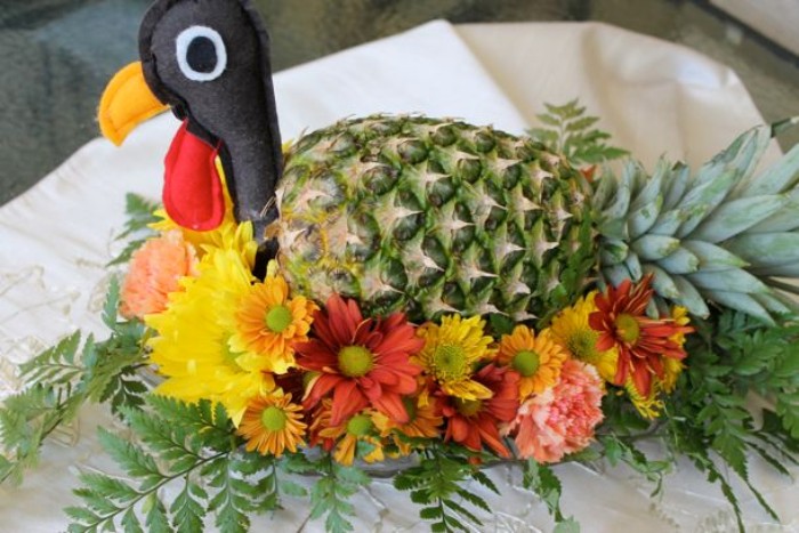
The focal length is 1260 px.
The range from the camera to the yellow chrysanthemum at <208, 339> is 59.5 centimeters.
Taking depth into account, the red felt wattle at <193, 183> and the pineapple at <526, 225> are 16.5 centimeters apart.
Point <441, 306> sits 60.3 centimeters from the camera.
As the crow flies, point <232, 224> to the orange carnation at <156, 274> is 4.6 centimeters.
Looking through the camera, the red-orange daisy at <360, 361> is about 58.2 centimeters away.
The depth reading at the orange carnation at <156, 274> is 63.6 centimeters.
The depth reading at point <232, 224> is 64.3 centimeters.
